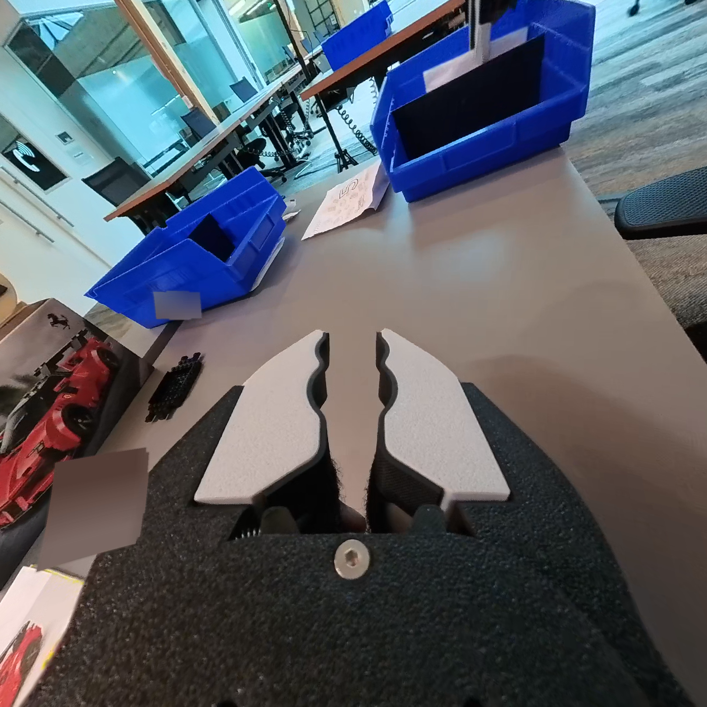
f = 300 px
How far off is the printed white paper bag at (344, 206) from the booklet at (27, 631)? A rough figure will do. 0.56m
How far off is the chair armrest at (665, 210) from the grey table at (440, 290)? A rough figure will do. 0.21m
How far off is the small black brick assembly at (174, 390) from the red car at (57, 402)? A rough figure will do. 0.11m
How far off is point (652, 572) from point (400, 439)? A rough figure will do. 0.13m
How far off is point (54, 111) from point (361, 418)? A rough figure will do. 6.35m
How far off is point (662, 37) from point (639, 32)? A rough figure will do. 0.25m
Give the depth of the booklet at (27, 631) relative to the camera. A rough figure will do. 0.23m
